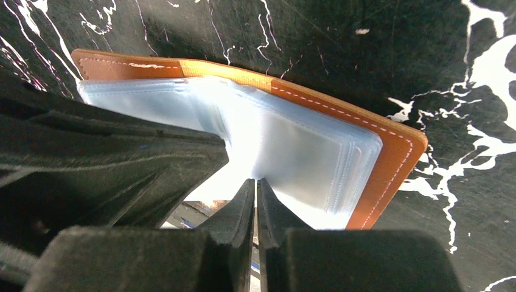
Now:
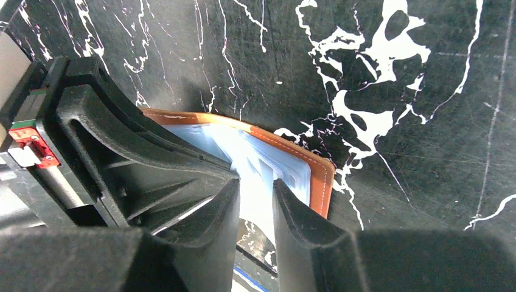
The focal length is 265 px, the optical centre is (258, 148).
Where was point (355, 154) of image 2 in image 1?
[485, 148]
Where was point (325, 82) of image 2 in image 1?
[473, 22]
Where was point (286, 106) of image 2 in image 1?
[366, 73]
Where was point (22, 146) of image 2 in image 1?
out of view
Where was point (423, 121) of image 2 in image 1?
out of view
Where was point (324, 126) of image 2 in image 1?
[436, 105]
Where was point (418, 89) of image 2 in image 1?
out of view
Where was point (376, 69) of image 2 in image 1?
out of view
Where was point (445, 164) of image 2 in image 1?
out of view
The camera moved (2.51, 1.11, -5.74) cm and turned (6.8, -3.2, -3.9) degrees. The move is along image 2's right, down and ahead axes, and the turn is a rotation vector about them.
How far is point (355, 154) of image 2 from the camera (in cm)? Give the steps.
In image 1: (485, 148)
Lens distortion: small
Without the rotation = (485, 148) rotated by (-6.8, 3.2, 3.9) degrees = (513, 197)
Disparity in x = 513 - 355 = 158 px
Pixels from centre = 513 - 258 = 255 px
Depth = (focal length × move right - pixels from centre × move ahead) / disparity = (265 × 2.51 - 255 × (-5.74)) / 158 = (665.15 - (-1463.7)) / 158 = 2128.85 / 158 = 13.5 cm
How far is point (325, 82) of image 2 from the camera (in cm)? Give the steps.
In image 1: (473, 22)
Lens distortion: small
Without the rotation = (473, 22) rotated by (-6.8, 3.2, 3.9) degrees = (495, 69)
Disparity in x = 495 - 325 = 170 px
Pixels from centre = 495 - 258 = 237 px
Depth = (focal length × move right - pixels from centre × move ahead) / disparity = (265 × 2.51 - 237 × (-5.74)) / 170 = (665.15 - (-1360.38)) / 170 = 2025.53 / 170 = 11.9 cm
